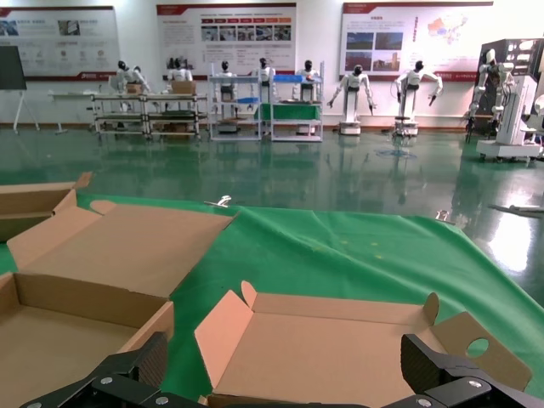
### Is the distance from the camera to the spot at pixel (331, 254) greater than the distance to the spot at pixel (28, 84)?
Options: Yes | No
No

### Depth of the spot at pixel (97, 151) from the viewer?
Options: 4.43 m | 2.67 m
4.43 m

### Tell me how far into the scene the spot at pixel (241, 150) sits, measured from the camera.
Options: 13.97 m | 4.55 m | 7.98 m
4.55 m

### Judge whether the spot at pixel (187, 245) lies more than 1 m away from the camera.
Options: Yes | No
No

### Tell me which of the spot at pixel (73, 365) and the spot at pixel (106, 180) is more distant from the lens.
Options: the spot at pixel (73, 365) | the spot at pixel (106, 180)
the spot at pixel (106, 180)

### I want to know how far the spot at pixel (73, 365) is from the spot at pixel (241, 150).
Options: 2.58 m | 11.90 m | 7.15 m | 4.29 m
4.29 m

